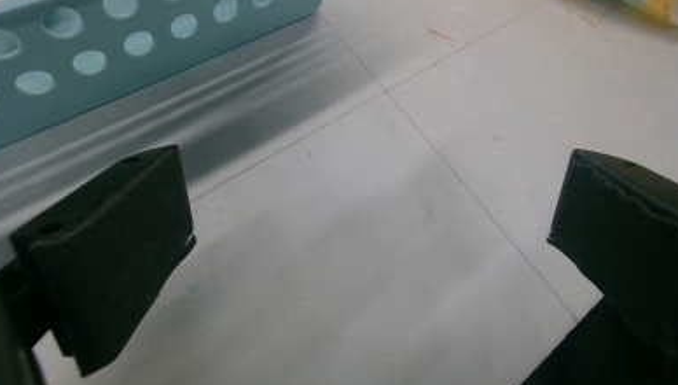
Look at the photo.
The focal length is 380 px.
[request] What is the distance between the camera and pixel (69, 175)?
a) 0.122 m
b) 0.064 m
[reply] a
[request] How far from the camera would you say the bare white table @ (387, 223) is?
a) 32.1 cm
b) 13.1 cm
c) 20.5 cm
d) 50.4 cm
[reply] b
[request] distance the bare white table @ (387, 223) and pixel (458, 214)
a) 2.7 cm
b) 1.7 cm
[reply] a
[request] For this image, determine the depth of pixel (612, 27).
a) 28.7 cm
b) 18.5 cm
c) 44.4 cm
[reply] b
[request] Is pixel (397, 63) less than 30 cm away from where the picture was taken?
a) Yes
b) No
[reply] a
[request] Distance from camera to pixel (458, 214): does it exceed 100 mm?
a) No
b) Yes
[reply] b
